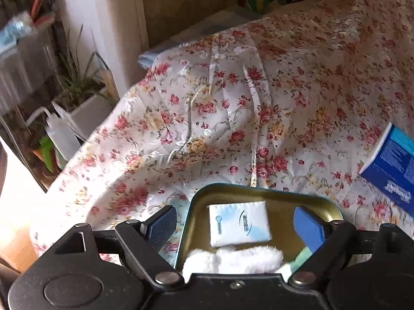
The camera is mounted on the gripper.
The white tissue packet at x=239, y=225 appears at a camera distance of 272 millimetres.
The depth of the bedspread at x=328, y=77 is 397 millimetres.
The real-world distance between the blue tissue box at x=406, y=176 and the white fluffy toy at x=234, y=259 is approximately 267 millimetres.
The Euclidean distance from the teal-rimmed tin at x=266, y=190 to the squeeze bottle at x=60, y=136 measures 484 millimetres.
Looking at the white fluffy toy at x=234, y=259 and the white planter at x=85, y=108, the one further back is the white planter.
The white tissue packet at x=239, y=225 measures 72 millimetres across.
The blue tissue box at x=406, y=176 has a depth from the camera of 275 millimetres.
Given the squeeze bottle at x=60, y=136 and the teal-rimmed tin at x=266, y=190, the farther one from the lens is the squeeze bottle.
